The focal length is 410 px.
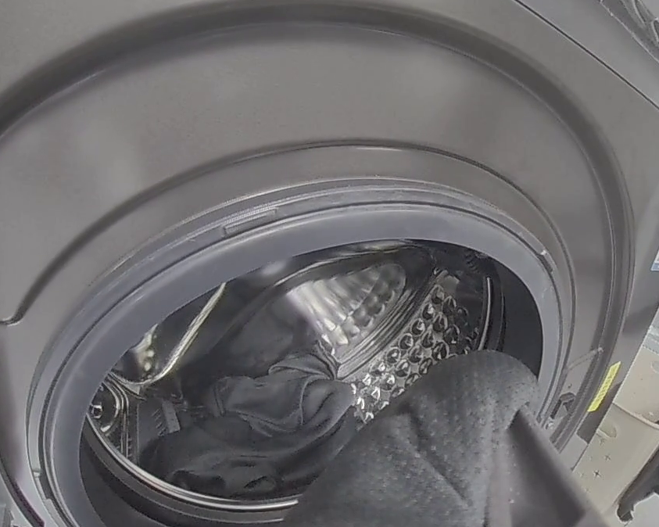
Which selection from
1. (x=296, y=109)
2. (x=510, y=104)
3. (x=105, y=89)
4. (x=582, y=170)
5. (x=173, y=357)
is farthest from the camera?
(x=173, y=357)

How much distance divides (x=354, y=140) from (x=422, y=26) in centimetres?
5.0

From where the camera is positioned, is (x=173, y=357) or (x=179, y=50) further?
(x=173, y=357)

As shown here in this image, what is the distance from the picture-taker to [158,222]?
0.467 feet

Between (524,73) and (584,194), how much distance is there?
0.10m

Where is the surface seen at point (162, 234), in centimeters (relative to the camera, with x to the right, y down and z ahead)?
(-5.8, -0.8, 14.4)

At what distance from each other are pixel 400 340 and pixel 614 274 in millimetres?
369

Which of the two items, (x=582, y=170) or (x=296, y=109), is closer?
(x=296, y=109)

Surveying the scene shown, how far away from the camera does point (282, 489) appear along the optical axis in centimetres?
38.2

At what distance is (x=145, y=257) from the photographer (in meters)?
0.14

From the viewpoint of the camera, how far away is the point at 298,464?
43.0 centimetres

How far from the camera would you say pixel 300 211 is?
0.494ft

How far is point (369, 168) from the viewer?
158 mm

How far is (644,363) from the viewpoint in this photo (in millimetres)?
767

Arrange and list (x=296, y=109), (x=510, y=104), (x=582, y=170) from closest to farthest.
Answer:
(x=296, y=109), (x=510, y=104), (x=582, y=170)

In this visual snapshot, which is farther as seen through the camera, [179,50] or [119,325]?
[119,325]

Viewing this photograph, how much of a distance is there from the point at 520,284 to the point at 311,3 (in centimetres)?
18.1

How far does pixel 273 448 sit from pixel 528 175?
1.239 feet

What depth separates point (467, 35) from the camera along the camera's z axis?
13.1 cm

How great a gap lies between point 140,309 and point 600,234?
253mm

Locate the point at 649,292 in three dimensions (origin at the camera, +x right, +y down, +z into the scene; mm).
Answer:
(265, 38, 280)

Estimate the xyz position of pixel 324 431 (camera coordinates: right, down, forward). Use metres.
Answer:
(-0.012, 0.190, 0.472)

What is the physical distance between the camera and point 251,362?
1.861 ft
